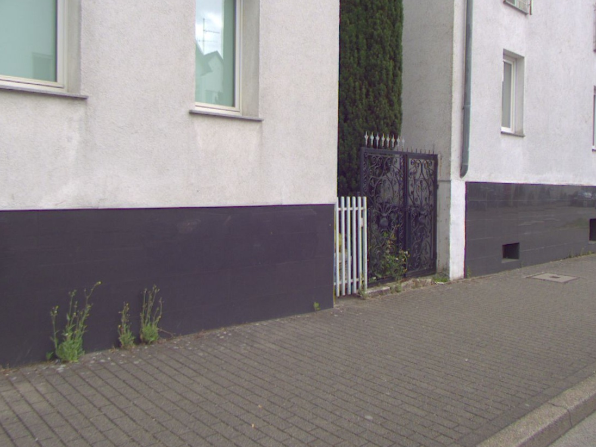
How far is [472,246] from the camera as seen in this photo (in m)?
8.73

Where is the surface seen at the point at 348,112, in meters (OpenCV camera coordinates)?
(0.71, -1.49, 7.51)

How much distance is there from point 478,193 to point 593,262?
3.75 meters

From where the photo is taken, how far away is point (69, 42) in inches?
166

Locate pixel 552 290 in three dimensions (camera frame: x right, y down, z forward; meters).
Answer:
(3.55, 0.89, 7.82)

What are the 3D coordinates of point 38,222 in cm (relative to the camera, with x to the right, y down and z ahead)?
(-192, 0, 390)

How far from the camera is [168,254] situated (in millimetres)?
4666

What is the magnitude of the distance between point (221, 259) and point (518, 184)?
21.8ft

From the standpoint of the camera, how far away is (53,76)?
4204 millimetres

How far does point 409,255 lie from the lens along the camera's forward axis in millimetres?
7833

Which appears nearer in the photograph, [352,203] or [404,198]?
[352,203]

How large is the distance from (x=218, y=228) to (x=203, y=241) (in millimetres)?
188

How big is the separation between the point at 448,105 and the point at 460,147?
665mm

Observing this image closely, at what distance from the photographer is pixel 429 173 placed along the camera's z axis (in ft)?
27.9

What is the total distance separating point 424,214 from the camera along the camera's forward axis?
814 centimetres

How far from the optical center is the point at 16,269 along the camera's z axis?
377 cm

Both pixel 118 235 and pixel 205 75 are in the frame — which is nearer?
pixel 118 235

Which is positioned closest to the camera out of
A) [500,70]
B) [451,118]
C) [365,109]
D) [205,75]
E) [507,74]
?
[205,75]

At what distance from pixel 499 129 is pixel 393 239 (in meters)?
2.96

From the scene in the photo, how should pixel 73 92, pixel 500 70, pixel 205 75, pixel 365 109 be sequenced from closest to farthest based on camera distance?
1. pixel 73 92
2. pixel 205 75
3. pixel 365 109
4. pixel 500 70

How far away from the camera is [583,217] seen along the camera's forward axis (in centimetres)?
1213

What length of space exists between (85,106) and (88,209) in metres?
0.78

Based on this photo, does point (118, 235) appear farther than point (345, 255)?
No
